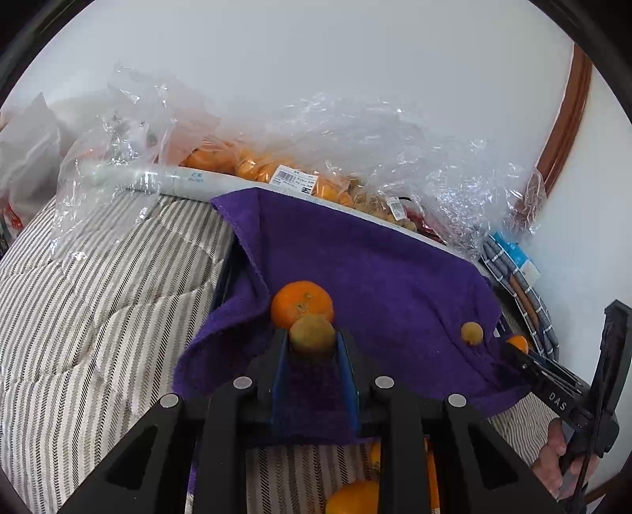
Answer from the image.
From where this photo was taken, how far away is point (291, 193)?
About 9.9 inches
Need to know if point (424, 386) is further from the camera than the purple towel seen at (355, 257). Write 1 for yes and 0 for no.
0
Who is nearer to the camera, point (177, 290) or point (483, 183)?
Point (177, 290)
